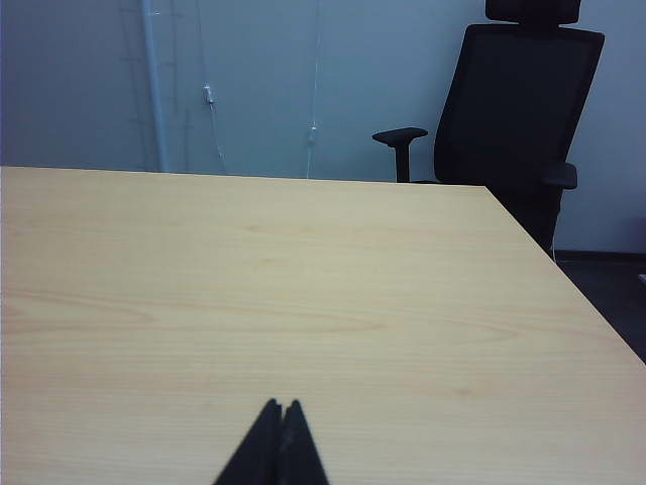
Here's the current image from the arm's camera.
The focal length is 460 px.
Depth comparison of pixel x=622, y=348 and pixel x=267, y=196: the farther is pixel x=267, y=196.
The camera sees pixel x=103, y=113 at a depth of 1.79 m.
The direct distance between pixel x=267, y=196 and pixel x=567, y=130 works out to 1.10 m.
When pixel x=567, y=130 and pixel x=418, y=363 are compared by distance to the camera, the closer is pixel x=418, y=363.
